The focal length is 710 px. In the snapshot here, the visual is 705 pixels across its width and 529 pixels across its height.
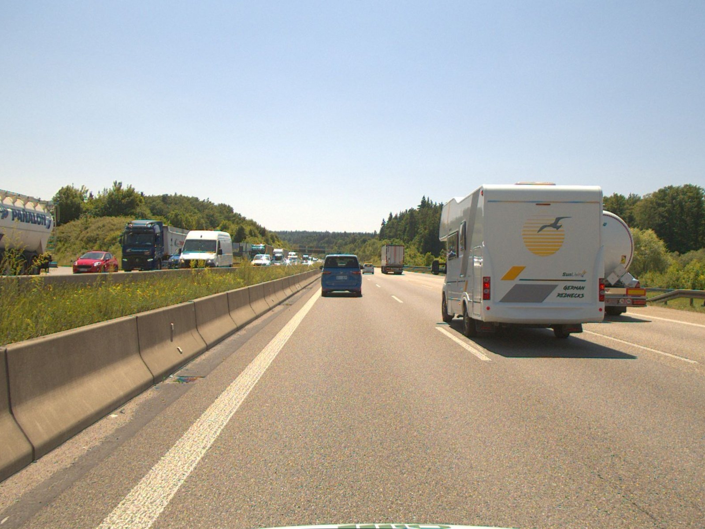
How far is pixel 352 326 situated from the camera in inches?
659

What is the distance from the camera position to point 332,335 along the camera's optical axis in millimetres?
14750

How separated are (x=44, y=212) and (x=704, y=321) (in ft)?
93.2

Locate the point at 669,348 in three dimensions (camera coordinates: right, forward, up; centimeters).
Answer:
(569, 1276, -143)

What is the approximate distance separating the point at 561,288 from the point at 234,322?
718 centimetres

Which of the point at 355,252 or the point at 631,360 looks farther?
the point at 355,252

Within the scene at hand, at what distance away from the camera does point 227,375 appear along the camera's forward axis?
9.47 metres

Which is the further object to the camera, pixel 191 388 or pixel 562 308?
pixel 562 308

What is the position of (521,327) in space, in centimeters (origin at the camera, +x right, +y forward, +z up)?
(314, 1327, -112)

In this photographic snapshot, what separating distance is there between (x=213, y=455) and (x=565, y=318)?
789 cm

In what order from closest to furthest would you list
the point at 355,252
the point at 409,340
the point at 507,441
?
1. the point at 507,441
2. the point at 409,340
3. the point at 355,252

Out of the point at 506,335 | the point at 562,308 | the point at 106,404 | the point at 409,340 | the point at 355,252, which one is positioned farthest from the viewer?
the point at 355,252

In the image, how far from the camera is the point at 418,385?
352 inches

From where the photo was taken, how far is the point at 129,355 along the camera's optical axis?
844 centimetres

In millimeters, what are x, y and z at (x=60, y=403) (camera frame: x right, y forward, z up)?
(-2562, 6255, -1155)

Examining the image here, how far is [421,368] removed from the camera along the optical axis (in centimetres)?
1031

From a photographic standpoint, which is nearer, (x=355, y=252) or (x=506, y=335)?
(x=506, y=335)

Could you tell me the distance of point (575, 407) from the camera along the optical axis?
24.8 ft

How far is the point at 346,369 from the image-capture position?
10.1 m

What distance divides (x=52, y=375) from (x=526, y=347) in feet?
29.7

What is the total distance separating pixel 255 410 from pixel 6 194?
2669 centimetres

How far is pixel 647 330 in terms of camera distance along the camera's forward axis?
16573 millimetres

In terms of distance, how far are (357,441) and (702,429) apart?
3299 mm
